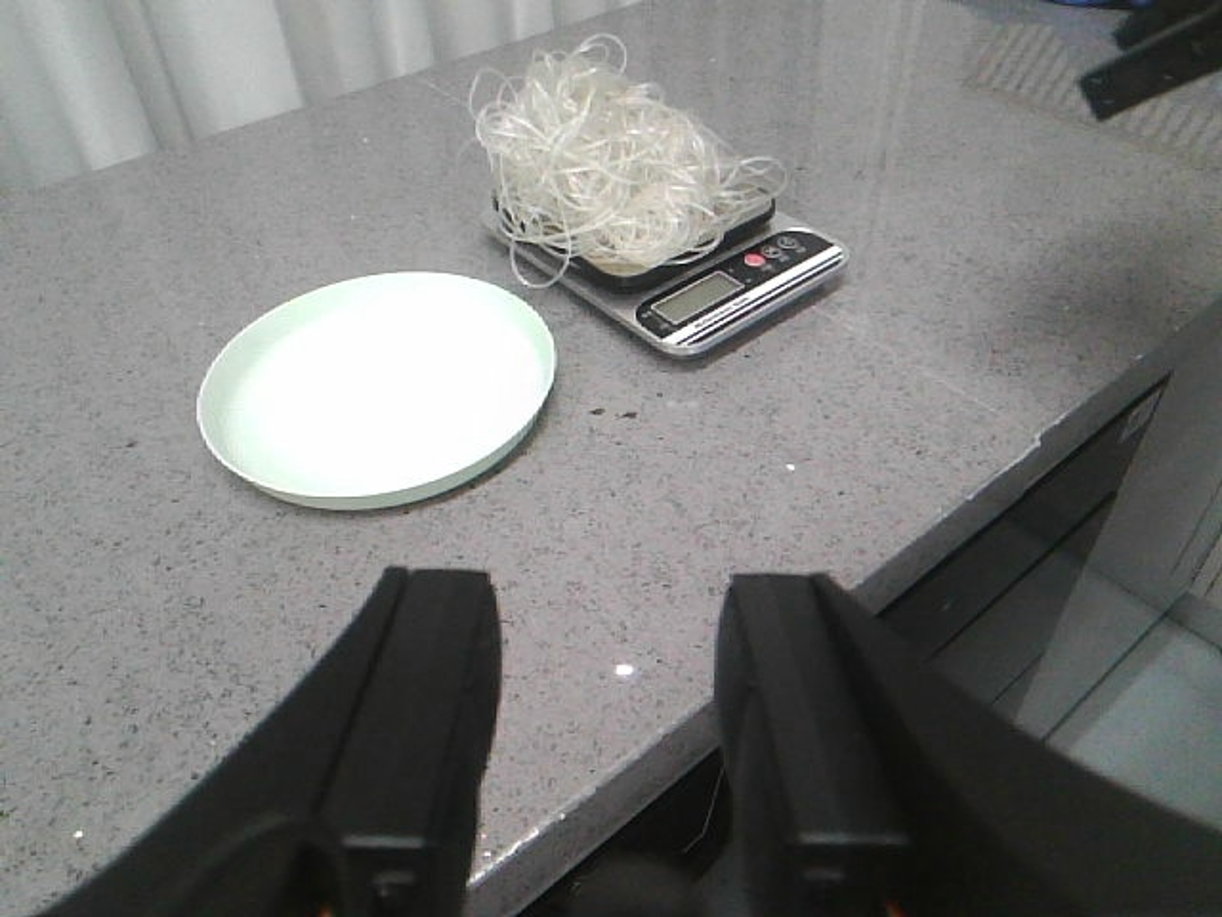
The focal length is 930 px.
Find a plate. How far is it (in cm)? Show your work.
Position in the image: (379, 390)
Endpoints: (197, 417), (554, 366)
Size in pixels = sqrt((554 - 197)^2 + (417 - 366)^2) = 361 px
True size: about 18.0 cm
Distance = focal length * true size / size in pixels = 930 * 18.0 / 361 = 46.4 cm
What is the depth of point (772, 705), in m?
0.091
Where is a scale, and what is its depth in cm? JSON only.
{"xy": [684, 310], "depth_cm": 51.8}
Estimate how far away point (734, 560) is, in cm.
41.3
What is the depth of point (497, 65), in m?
0.856
